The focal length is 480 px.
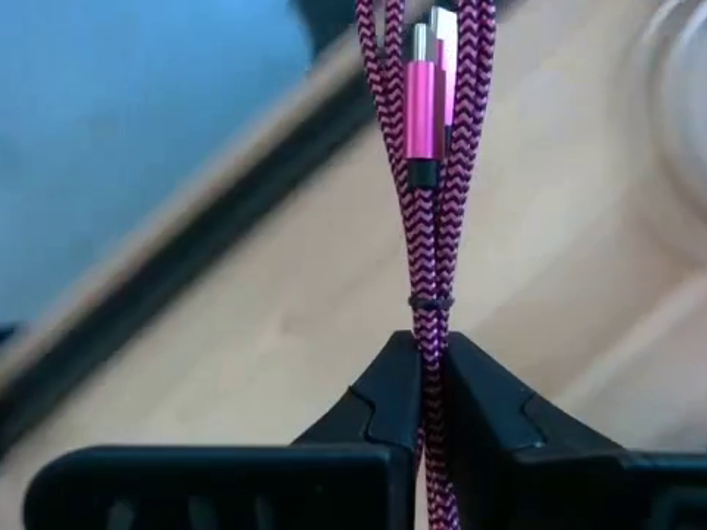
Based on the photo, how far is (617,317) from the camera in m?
0.208

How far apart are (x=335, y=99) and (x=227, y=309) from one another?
4.22 inches

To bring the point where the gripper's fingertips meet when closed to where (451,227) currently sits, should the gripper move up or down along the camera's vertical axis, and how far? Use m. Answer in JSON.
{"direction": "up", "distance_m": 0.027}

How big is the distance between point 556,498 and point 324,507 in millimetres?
24

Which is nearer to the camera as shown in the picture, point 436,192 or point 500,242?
point 436,192

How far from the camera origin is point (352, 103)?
214 mm

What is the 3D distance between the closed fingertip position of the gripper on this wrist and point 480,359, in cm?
2.1

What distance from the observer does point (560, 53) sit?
8.51 inches

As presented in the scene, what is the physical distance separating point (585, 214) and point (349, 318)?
0.386 feet

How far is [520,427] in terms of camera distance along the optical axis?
0.062 meters

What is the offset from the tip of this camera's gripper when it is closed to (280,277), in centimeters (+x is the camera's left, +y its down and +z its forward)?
(5.0, -1.4, 11.4)

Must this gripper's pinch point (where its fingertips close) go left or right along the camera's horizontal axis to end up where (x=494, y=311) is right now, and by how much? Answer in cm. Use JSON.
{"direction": "right", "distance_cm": 4.8}

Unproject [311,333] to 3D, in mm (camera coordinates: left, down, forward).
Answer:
(19, 31, 220)

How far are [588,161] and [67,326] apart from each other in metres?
0.246

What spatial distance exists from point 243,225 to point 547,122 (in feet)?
0.483

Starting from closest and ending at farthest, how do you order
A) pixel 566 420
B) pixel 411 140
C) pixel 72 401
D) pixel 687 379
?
1. pixel 566 420
2. pixel 411 140
3. pixel 687 379
4. pixel 72 401

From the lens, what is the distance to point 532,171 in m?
0.215

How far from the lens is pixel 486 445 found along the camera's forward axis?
0.211 feet

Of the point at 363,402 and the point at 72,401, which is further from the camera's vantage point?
the point at 72,401

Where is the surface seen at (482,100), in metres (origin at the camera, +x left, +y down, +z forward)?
(-0.025, -0.031, 0.090)

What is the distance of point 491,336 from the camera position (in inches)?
8.36

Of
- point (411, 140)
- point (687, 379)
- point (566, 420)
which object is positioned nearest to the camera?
point (566, 420)

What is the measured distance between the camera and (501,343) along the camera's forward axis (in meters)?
0.212

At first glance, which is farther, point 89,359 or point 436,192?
point 89,359

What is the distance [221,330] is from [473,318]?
116 mm

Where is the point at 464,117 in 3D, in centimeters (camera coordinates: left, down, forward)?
(-2.1, -2.8, 8.9)

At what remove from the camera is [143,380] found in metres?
0.226
